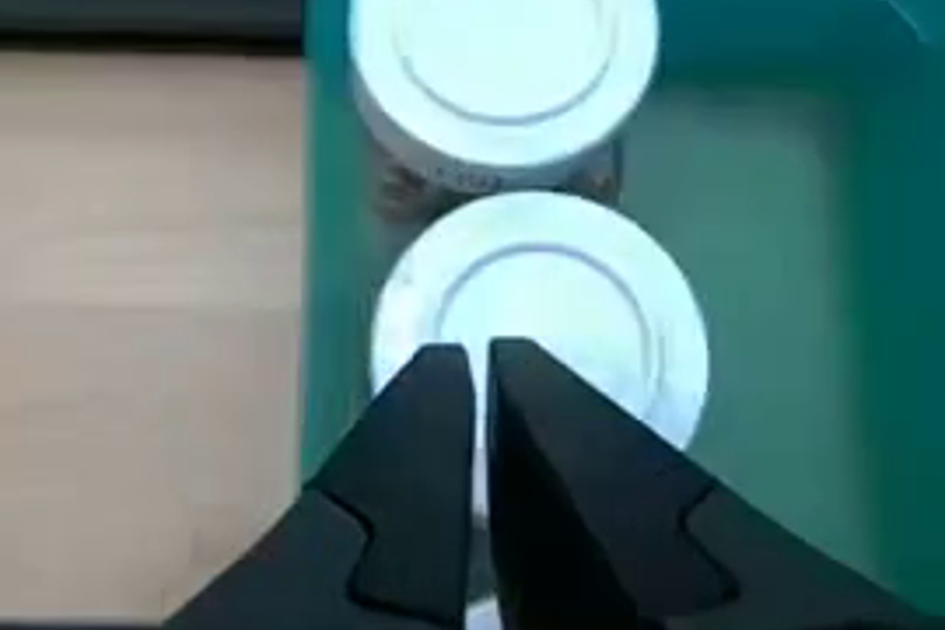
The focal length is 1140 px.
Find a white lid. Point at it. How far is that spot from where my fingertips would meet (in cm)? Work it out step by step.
Where the fingertips would meet: pixel (477, 382), depth ≈ 10.9 cm
White lid: pixel (502, 1), depth ≈ 16.4 cm
Ahead = object depth − fingertip depth = 16.4 − 10.9 = 5.5 cm
Right of the fingertips ≈ 0.9 cm
Down from the fingertips ≈ -4.5 cm
Total distance = √(ahead² + right² + down²) = √(5.5² + 0.9² + (-4.5)²) = 7.2 cm
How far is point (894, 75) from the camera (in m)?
0.238
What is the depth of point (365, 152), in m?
0.204
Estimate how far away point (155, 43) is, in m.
0.280
